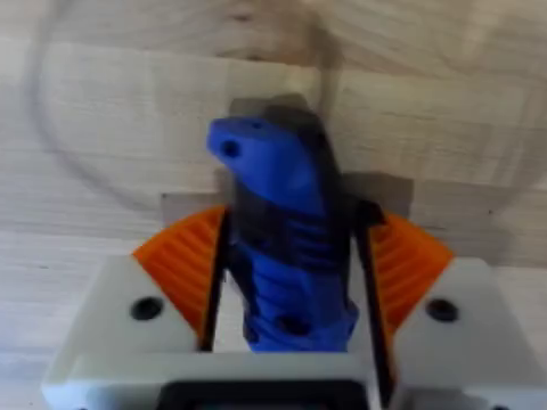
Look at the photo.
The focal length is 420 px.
The depth of the screwdriver at pixel <278, 246> is 7.0 inches.
Looking through the camera, the spot at <473, 246> is about 8.3 inches away.
The spot at <446, 123> sits 6.9 inches from the camera.
